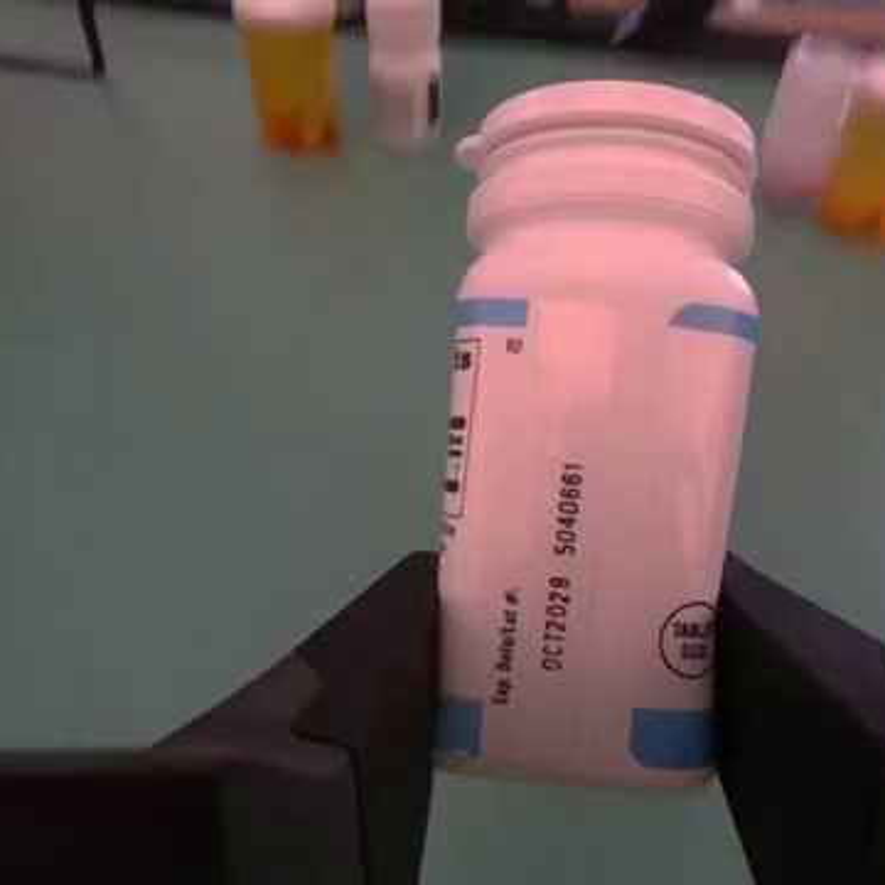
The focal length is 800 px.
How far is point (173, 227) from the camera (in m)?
0.338
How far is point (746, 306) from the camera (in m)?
0.091
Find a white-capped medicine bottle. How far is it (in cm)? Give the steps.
Position in the image: (610, 318)
Edges: (583, 782), (617, 82)
Apparent span = sqrt((617 - 583)^2 + (782 - 82)^2) = 701 px
Real span: about 7.8 cm
Distance from the camera = focal length * real span / apparent span = 800 * 7.8 / 701 = 8.9 cm
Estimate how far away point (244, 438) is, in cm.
25.6
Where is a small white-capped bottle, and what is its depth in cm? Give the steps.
Position in the image: (414, 60)
Edges: (371, 74), (439, 72)
Apparent span = sqrt((439 - 371)^2 + (74 - 72)^2) = 68 px
Real span: about 3.3 cm
Distance from the camera = focal length * real span / apparent span = 800 * 3.3 / 68 = 38.8 cm
